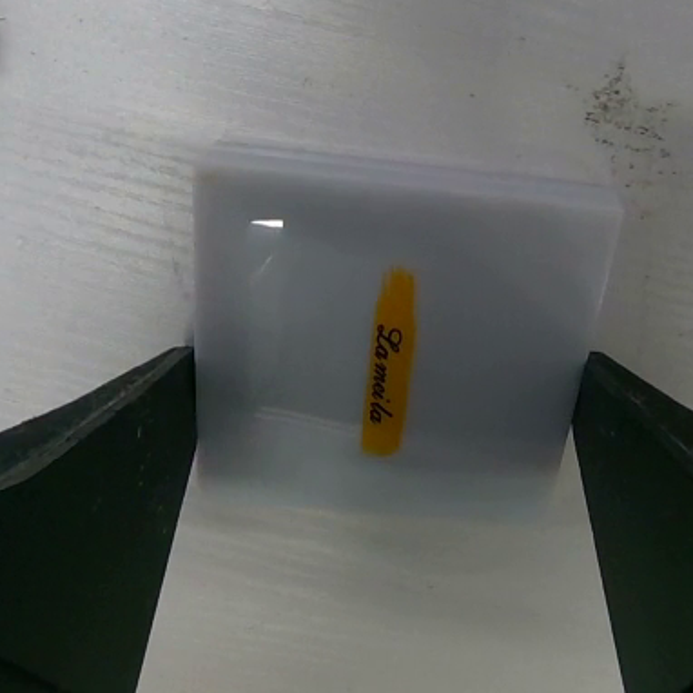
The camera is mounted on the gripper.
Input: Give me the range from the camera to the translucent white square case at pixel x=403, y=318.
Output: around 13.2 centimeters
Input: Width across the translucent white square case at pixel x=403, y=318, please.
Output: around 7.5 centimeters
